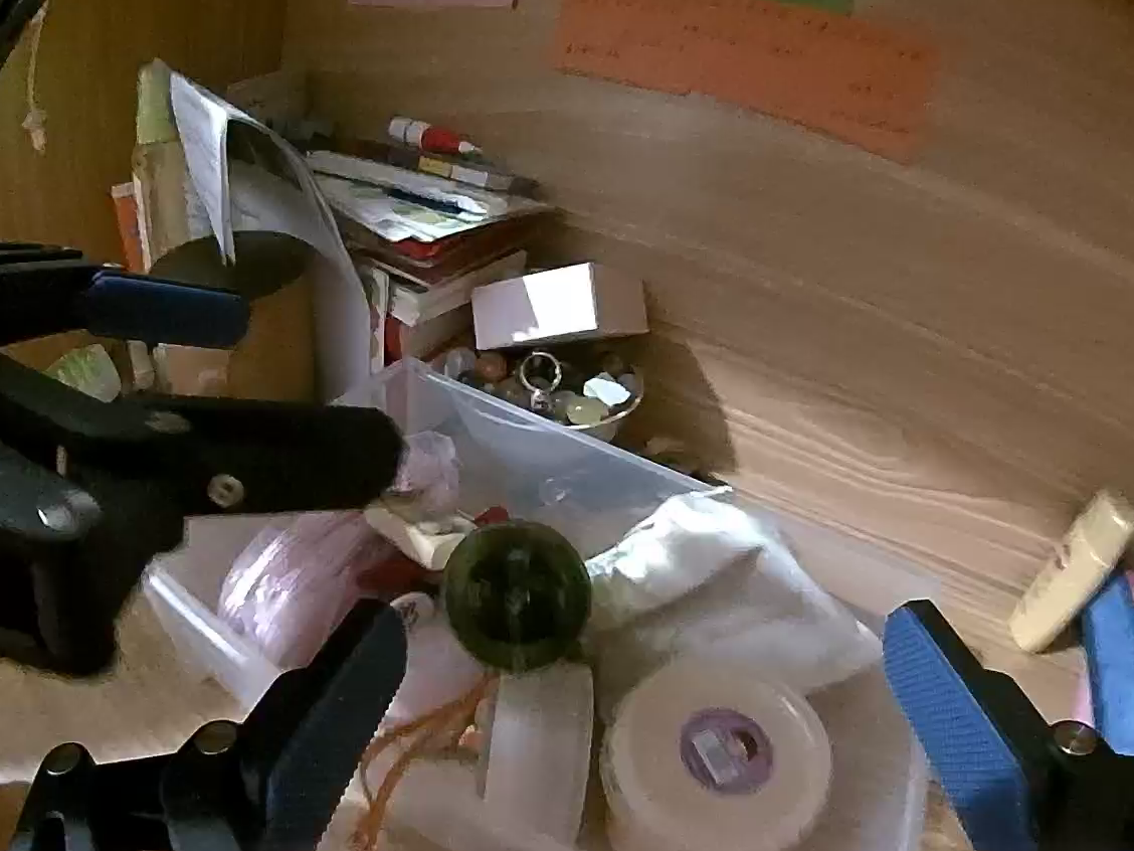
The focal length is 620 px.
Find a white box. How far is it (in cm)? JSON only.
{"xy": [587, 300], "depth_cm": 28.7}
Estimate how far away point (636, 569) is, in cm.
21.3
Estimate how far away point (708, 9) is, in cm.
25.9
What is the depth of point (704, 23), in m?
0.264
